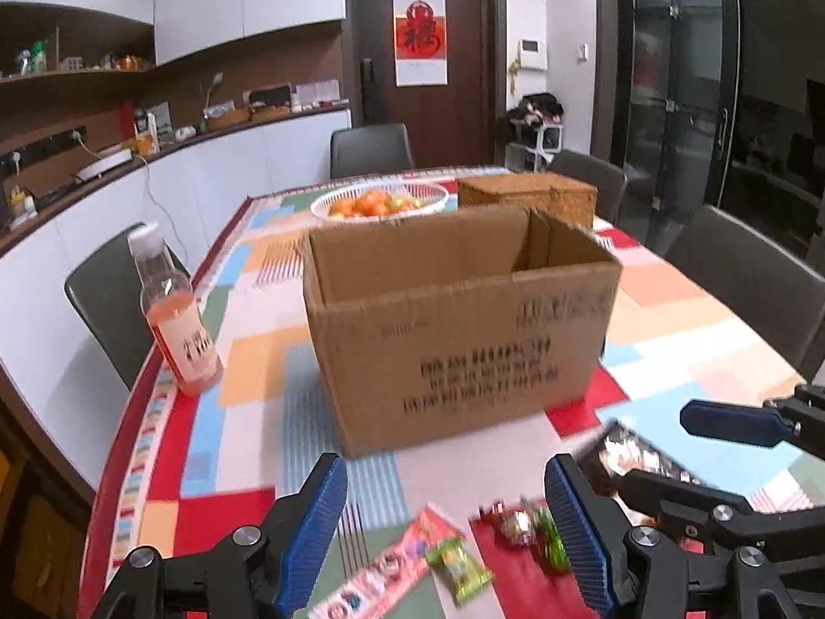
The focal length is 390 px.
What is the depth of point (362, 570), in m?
0.239
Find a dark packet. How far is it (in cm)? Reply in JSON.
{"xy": [632, 456], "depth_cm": 27.9}
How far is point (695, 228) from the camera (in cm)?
65.3
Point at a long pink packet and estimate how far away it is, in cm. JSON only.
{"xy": [381, 575], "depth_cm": 22.9}
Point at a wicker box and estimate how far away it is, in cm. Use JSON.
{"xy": [526, 198], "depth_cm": 62.7}
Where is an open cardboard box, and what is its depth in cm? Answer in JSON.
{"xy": [463, 324], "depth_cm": 25.4}
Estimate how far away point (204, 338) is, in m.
0.367
